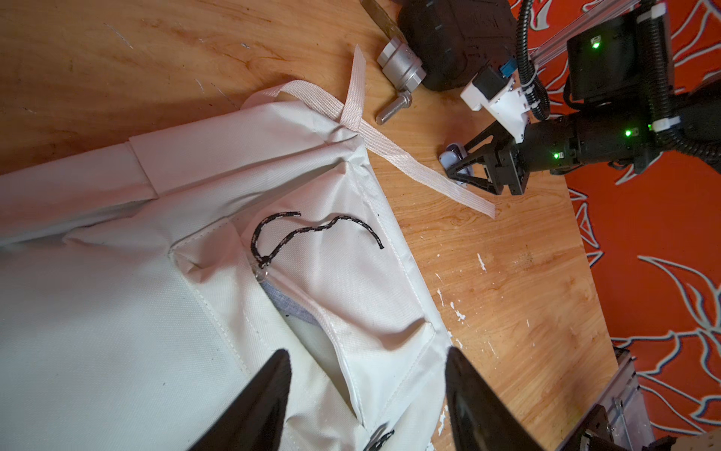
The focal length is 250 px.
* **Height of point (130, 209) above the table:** 57 millimetres
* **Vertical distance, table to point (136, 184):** 51 millimetres
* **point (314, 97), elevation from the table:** 21 millimetres
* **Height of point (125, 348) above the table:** 56 millimetres
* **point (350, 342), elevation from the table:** 95 millimetres
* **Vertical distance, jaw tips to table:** 171 millimetres
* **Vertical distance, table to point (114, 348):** 57 millimetres
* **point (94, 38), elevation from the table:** 0 millimetres
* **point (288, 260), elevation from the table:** 82 millimetres
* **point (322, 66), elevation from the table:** 0 millimetres
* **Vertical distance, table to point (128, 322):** 58 millimetres
